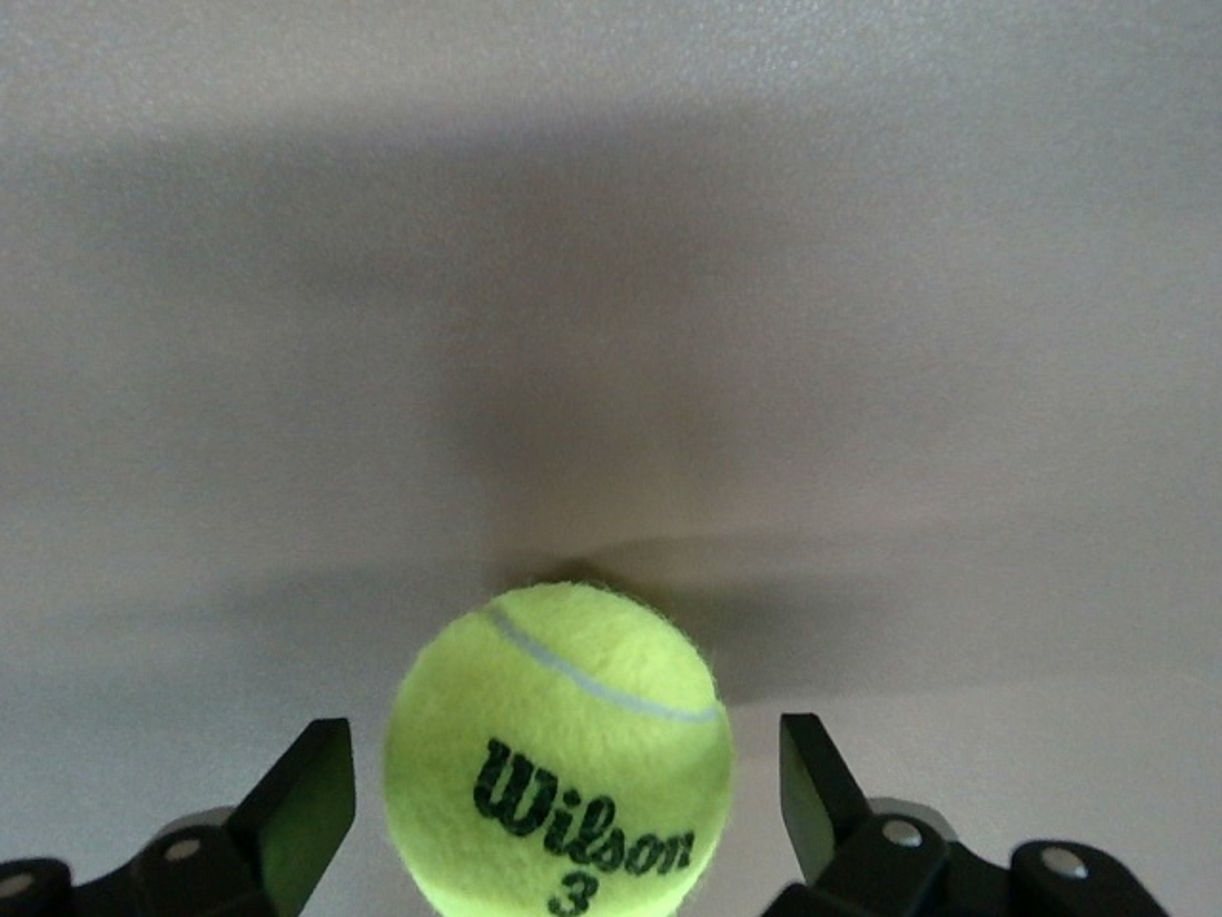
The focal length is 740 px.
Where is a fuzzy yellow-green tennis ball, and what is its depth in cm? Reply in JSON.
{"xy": [562, 749], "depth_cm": 12.4}
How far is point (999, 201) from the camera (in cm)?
12.5
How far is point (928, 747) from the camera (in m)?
0.184
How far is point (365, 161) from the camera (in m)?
0.129
